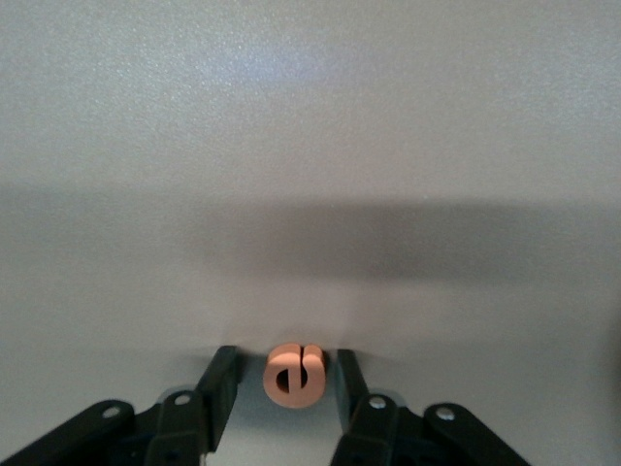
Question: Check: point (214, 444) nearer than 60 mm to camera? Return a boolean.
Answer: False

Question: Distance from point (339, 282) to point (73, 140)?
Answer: 114 mm.

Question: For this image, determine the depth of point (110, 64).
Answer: 134 mm.

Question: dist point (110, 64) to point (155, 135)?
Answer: 29 mm.

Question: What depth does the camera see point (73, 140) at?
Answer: 139 mm.

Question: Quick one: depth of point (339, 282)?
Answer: 148 mm.

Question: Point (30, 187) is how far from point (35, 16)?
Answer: 61 mm.

